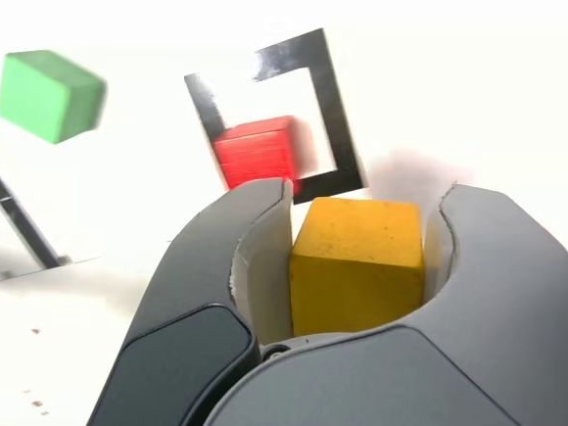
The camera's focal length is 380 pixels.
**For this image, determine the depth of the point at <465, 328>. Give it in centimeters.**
About 6.0 cm

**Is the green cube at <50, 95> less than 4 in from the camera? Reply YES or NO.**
NO

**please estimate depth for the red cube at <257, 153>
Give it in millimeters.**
About 222 mm

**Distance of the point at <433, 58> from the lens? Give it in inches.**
About 8.9 in

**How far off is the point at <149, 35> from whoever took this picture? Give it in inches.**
About 9.5 in

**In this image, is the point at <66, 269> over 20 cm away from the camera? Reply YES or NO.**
YES

